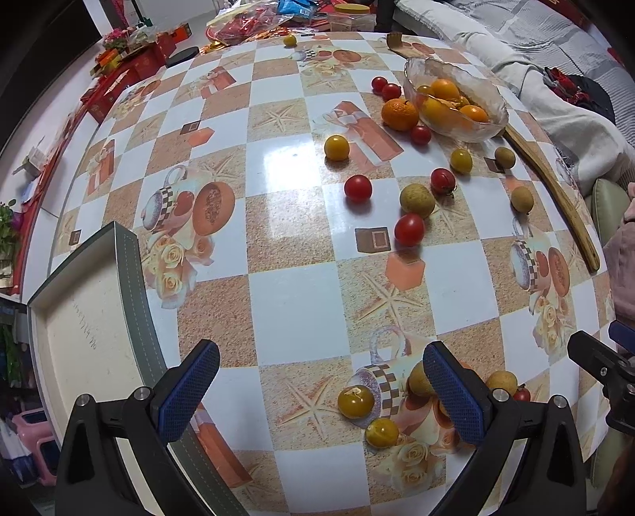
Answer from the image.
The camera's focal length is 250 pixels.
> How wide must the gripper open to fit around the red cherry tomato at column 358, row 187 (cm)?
2
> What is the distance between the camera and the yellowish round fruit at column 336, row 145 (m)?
0.18
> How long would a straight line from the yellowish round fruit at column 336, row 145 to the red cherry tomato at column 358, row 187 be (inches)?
2
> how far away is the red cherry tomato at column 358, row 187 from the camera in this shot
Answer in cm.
17
